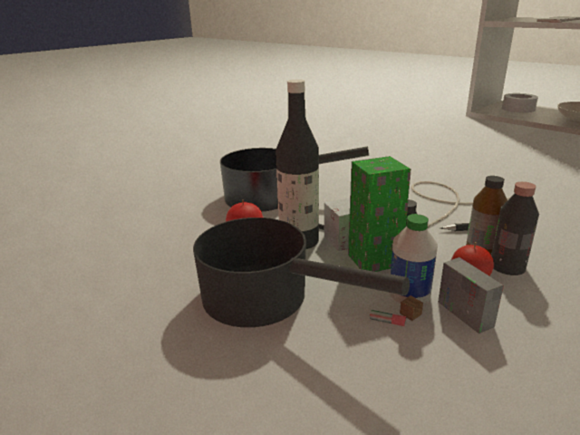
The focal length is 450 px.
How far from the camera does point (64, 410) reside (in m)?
0.530

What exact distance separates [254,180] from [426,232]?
0.425 meters

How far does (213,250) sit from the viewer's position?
744mm

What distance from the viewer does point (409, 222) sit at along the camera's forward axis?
654 millimetres

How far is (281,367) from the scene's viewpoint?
582mm

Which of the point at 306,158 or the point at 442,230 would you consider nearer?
the point at 306,158

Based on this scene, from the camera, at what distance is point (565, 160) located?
123.7 cm

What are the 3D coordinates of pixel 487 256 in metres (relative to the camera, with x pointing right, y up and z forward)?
(0.308, -0.062, 0.709)

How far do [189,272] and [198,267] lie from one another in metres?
0.148

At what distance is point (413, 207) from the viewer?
0.779m

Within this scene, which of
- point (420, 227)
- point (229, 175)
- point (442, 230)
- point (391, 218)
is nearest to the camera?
point (420, 227)

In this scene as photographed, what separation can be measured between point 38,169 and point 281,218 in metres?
0.852

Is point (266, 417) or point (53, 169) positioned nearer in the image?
point (266, 417)

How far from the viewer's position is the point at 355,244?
0.782 meters

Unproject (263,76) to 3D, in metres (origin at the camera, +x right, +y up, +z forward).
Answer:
(-0.156, 0.823, 2.645)

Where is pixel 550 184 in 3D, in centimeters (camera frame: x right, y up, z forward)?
(62.9, 8.0, 109.3)

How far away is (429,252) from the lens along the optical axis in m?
0.649

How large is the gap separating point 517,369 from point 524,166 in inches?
31.29

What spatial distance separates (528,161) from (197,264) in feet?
3.296

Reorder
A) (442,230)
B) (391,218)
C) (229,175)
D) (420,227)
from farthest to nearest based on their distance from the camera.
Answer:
(229,175) > (442,230) > (391,218) > (420,227)

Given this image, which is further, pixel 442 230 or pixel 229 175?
pixel 229 175

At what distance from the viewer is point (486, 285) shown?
0.608 meters

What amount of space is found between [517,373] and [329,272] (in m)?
0.263
